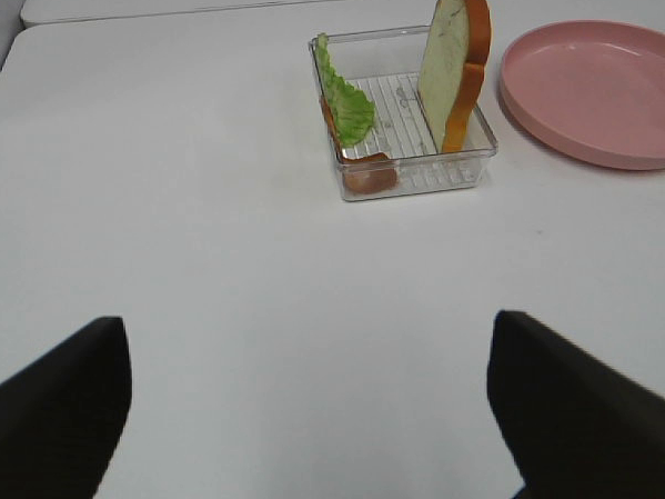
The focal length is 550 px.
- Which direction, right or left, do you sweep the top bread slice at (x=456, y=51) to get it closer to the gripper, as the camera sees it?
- left
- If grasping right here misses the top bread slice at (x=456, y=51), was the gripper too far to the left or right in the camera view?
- left
